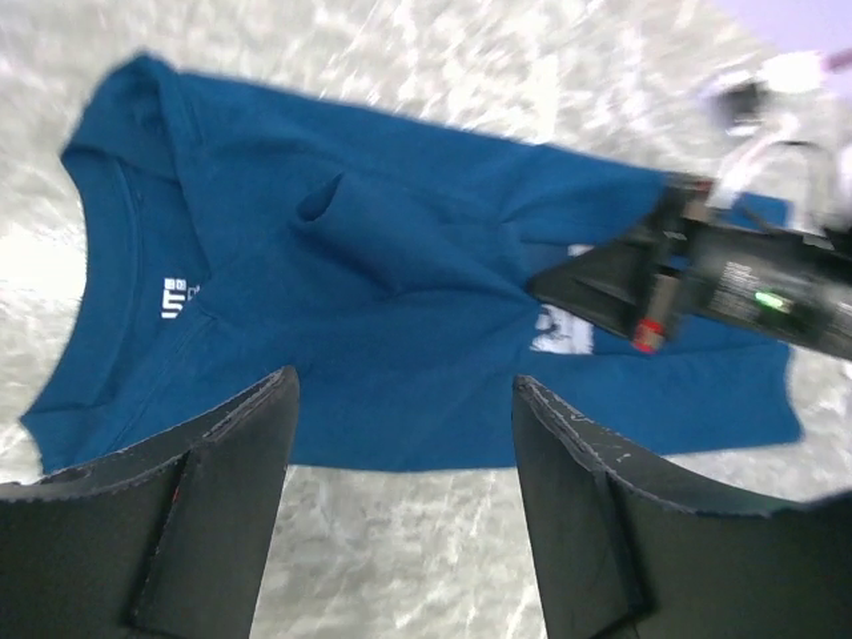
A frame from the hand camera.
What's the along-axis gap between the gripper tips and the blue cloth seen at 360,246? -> Approximately 0.151 m
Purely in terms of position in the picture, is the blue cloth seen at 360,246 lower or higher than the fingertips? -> Higher
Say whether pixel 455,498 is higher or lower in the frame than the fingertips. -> Lower
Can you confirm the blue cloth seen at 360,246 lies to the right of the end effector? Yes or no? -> No
